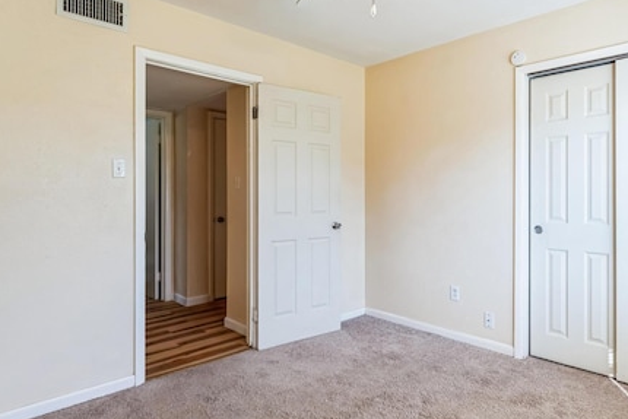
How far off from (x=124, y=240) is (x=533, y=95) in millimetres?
2852

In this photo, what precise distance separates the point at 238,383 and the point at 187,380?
336 mm

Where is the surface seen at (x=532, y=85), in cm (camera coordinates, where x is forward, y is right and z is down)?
(283, 155, -88)

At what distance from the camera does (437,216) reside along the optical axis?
3431 mm

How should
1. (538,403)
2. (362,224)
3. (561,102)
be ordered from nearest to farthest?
(538,403) → (561,102) → (362,224)

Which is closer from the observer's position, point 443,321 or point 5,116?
point 5,116

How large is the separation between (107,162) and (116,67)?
563 millimetres

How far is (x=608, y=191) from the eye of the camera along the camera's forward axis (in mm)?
2493

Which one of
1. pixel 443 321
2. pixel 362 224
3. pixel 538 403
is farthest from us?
pixel 362 224

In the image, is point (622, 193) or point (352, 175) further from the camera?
point (352, 175)

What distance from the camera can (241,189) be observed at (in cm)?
366

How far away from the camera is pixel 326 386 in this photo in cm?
261

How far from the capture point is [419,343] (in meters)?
3.26

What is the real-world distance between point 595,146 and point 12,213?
3.37 metres

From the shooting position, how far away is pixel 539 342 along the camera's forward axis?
2853mm

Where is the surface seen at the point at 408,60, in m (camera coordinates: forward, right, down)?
(3.64, 0.84, -1.31)

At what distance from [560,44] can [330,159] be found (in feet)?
6.27

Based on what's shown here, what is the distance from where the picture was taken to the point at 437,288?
3454 millimetres

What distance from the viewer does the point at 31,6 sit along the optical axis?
94.2 inches

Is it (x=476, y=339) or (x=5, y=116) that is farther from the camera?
(x=476, y=339)

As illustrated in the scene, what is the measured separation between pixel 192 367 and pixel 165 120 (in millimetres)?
2964

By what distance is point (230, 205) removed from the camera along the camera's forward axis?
151 inches

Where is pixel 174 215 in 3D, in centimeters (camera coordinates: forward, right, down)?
(499, -154, 6)
